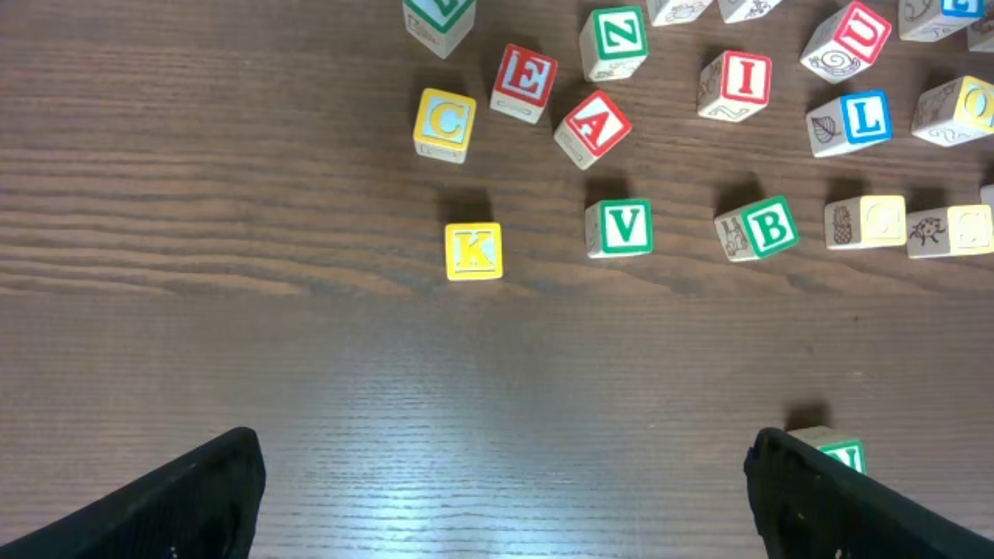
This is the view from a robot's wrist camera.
**Moving the green-faced cube @ 618,218 only sideways to close the gap with the wooden block @ 446,114, does it go left or right?**
left

**If I put my fingers on the right side of the wooden block @ 446,114, from the camera's view, are they between the wooden block @ 446,114 and the green-faced cube @ 618,218?**
yes

